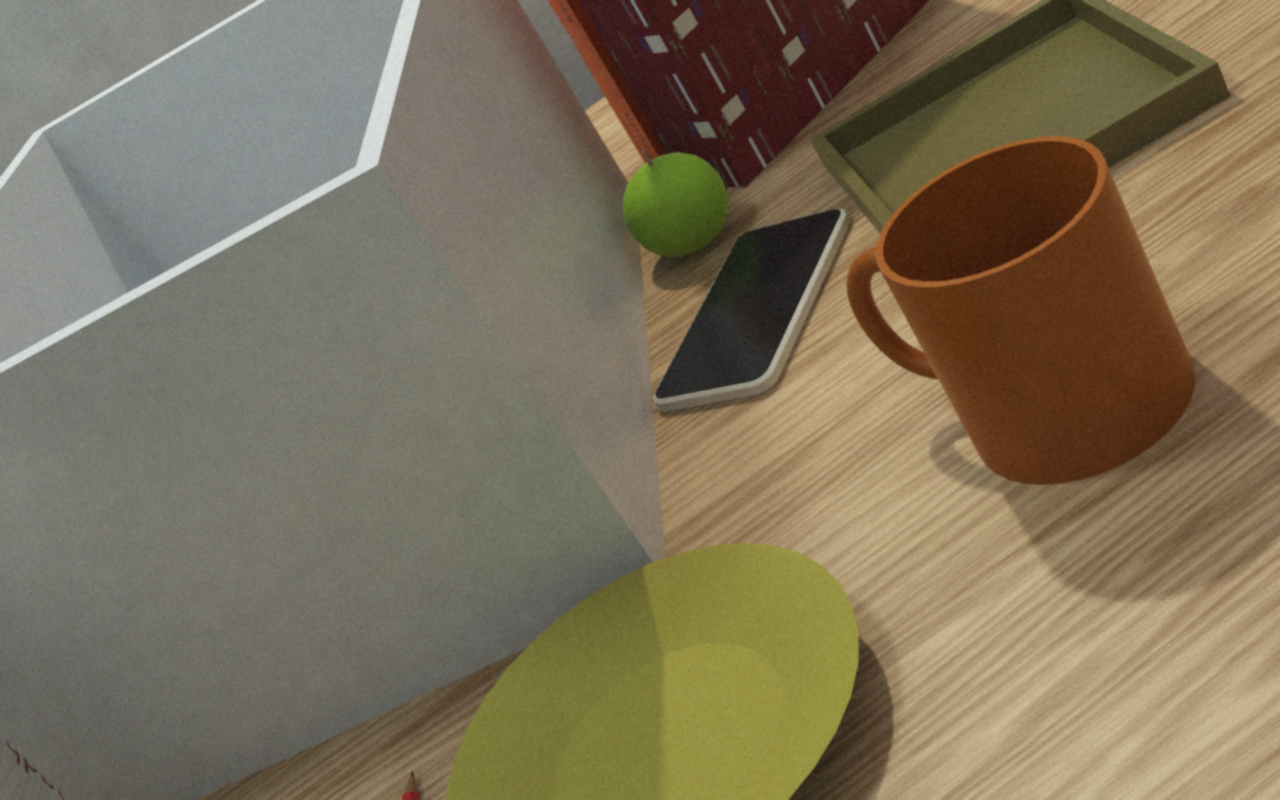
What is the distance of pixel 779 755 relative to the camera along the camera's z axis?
56.3 centimetres

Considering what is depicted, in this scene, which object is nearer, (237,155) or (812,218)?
(812,218)

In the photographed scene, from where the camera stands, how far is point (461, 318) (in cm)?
62.0

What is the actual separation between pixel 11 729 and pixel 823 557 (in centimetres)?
36.8

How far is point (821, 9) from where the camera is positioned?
3.206 ft

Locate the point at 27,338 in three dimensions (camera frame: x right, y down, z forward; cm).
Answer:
(-32.7, -3.3, 86.9)

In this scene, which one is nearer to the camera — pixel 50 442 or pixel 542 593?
pixel 50 442

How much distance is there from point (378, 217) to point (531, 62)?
0.346m

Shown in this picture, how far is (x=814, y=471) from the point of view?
698 millimetres

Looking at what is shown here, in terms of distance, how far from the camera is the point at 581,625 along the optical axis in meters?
0.665

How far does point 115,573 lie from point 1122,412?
0.409 m

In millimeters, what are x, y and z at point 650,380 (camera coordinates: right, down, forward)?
(5, -10, 833)

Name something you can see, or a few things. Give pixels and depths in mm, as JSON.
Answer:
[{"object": "phone", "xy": [752, 312], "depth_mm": 817}]

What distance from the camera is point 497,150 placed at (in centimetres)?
75.7

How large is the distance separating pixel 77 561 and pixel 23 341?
9.23 inches

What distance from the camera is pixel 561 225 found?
2.647ft

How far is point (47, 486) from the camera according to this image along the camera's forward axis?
653mm

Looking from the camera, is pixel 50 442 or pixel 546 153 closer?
pixel 50 442
